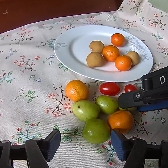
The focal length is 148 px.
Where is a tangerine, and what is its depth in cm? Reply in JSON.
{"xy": [121, 121], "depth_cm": 16.8}
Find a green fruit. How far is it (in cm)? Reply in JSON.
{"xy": [96, 130], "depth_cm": 16.0}
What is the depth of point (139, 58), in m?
0.261
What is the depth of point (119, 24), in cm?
39.7
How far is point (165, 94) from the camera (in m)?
0.107
